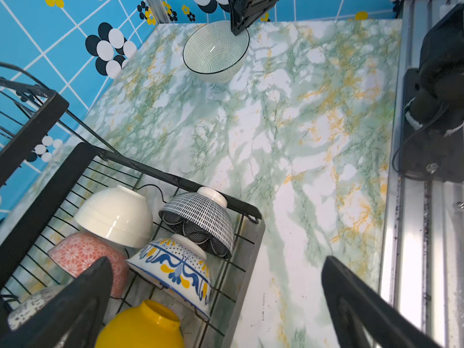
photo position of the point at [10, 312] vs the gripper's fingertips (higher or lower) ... lower
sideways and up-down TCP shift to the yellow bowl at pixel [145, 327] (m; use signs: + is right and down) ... [-0.071, +0.177]
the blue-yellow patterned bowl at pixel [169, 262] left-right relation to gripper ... left
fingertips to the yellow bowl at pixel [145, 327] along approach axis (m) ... 0.061
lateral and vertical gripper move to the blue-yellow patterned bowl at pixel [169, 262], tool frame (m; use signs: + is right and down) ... [-0.047, +0.124]
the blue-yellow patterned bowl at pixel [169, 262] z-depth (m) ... 0.235
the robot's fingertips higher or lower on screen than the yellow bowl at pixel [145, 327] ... higher
